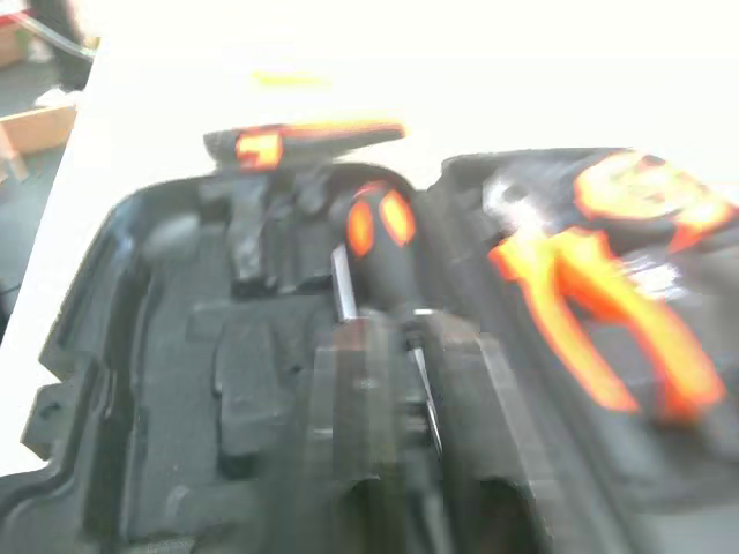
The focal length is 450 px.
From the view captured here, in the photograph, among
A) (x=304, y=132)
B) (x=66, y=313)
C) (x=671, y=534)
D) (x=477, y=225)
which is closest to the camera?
(x=671, y=534)

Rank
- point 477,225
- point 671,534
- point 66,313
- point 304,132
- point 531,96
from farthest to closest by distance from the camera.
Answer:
1. point 531,96
2. point 304,132
3. point 477,225
4. point 66,313
5. point 671,534

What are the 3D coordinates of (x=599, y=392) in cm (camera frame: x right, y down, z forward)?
(7.3, 3.7, 14.2)

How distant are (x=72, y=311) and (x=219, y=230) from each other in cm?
7.8

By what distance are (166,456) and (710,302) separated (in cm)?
20.1

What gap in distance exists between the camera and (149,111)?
33.1 cm

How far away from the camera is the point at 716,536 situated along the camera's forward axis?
0.12 metres

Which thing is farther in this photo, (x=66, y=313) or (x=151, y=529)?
(x=66, y=313)

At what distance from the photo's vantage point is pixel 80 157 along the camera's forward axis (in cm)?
28.5

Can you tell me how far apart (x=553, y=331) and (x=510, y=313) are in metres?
0.02

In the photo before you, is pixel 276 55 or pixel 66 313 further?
pixel 276 55

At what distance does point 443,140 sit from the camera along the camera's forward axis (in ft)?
1.01

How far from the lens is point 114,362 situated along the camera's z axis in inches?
6.26

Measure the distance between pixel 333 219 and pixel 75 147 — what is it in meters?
0.20

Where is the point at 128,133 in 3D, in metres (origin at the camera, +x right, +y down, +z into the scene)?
(-0.163, -0.098, 0.308)

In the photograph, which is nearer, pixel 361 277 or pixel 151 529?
pixel 151 529

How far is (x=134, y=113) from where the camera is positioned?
329 millimetres

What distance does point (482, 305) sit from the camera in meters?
0.16

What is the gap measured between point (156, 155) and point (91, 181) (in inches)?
1.64

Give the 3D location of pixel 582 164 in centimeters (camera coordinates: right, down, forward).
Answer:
(11.2, -5.8, 23.4)

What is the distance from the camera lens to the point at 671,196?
208 mm

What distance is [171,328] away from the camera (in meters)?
0.18

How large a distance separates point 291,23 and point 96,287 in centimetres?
40.9
